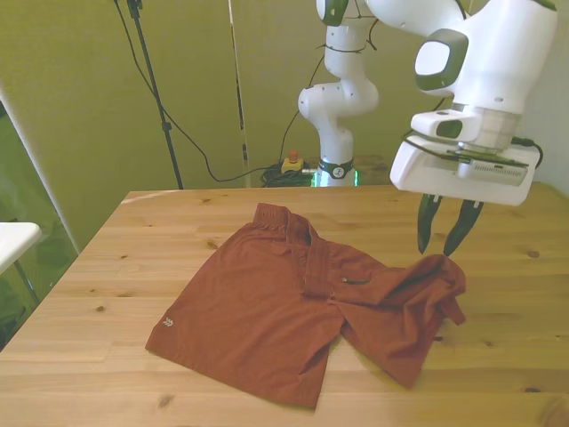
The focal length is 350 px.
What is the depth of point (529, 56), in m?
0.402
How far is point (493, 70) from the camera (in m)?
0.417
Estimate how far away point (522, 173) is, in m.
0.484
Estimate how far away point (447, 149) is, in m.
0.462
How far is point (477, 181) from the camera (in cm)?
48.6
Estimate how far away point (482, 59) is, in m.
0.425
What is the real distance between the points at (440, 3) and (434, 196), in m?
0.359
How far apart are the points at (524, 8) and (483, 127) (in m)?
0.134
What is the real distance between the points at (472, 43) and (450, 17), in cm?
21.1
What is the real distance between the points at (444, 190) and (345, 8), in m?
0.504
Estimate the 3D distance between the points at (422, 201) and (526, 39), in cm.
23.1
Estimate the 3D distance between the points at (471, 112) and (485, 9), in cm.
12.7
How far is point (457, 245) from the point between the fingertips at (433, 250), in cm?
3.5
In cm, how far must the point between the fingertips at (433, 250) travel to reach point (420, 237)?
3.7
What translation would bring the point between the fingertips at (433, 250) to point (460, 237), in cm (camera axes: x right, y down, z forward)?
3.2, -2.2, -2.0
